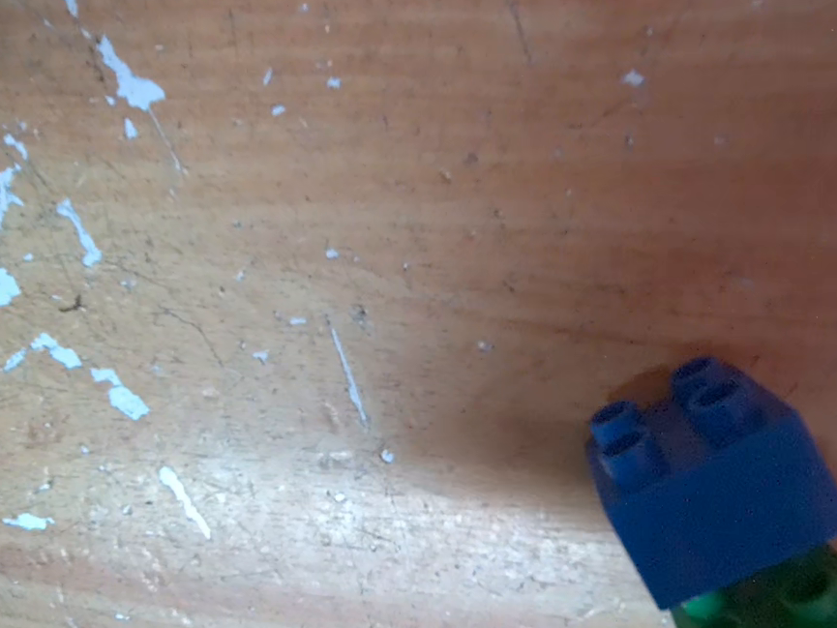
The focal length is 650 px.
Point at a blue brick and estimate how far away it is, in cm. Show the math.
Location: (717, 488)
Edge pixels: (669, 399), (759, 571)
Apparent span = √((759 − 669)² + (571 − 399)²) = 194 px
Actual span ≈ 3.3 cm
Distance = focal length × actual span ÷ apparent span = 650 × 3.3 ÷ 194 = 11.1 cm
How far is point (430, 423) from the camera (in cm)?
14.2
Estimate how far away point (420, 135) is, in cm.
12.9
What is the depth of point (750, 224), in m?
0.122
